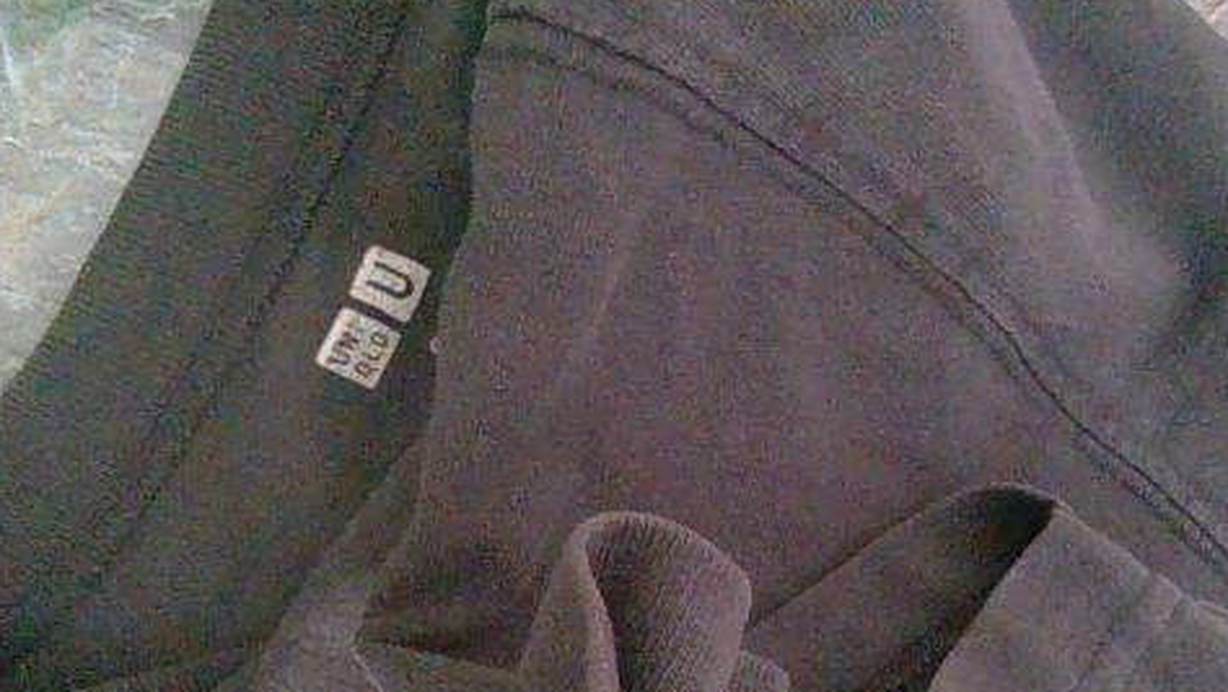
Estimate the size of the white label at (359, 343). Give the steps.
Real size ≈ 1.0 cm
Edge pixels: (343, 377), (372, 319)
Size in pixels = √((372 - 343)² + (377 - 319)²) = 65 px
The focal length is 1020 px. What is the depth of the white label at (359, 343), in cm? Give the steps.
Distance from the camera = focal length × real size / size in pixels = 1020 × 1.0 / 65 = 15.7 cm
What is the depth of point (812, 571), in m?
0.177
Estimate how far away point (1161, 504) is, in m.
0.193
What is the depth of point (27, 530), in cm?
14.7
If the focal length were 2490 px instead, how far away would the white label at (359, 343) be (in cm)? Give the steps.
Distance from the camera = focal length × real size / size in pixels = 2490 × 1.0 / 65 = 38.3 cm
